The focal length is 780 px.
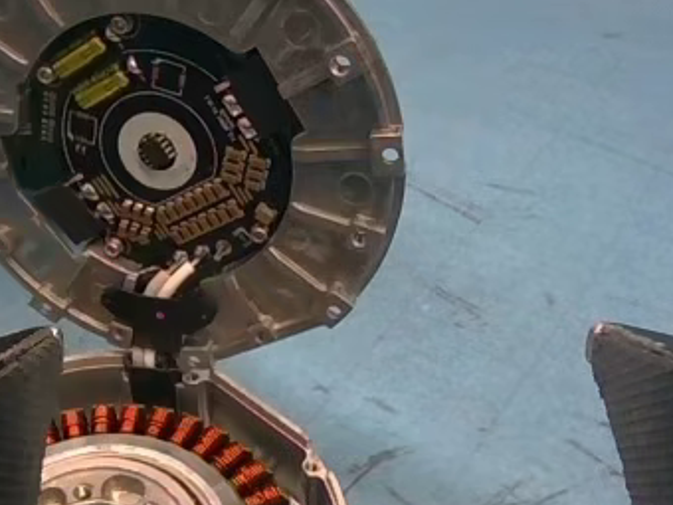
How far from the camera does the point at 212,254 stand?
0.525 ft

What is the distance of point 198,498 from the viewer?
0.15 metres

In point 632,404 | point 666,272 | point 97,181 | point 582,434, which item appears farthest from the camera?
point 666,272

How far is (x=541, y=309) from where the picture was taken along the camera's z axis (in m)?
0.24

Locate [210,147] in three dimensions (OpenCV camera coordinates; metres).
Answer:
(-0.024, -0.020, 0.148)

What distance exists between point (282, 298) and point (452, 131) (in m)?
0.17

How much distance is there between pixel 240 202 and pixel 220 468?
0.05 metres

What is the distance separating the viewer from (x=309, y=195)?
0.480 feet

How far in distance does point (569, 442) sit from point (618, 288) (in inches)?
2.47

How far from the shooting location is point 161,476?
0.15 m

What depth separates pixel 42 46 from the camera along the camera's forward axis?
0.452ft

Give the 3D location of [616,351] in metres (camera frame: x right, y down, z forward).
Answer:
(0.035, 0.012, 0.103)

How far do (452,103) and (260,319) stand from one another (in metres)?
0.20

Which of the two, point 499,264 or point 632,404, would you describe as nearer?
point 632,404

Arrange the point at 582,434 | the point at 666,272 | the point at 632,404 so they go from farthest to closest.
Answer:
the point at 666,272 > the point at 582,434 > the point at 632,404

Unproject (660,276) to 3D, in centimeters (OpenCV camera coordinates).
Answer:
(9.6, 0.7, 24.8)

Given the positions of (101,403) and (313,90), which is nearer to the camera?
(313,90)

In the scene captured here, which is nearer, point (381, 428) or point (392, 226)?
point (392, 226)

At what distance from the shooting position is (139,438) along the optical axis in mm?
162

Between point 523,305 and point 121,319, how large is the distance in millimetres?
126

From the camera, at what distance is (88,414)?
0.17 metres

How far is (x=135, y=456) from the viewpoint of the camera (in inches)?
6.22

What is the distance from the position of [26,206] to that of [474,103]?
0.22 m
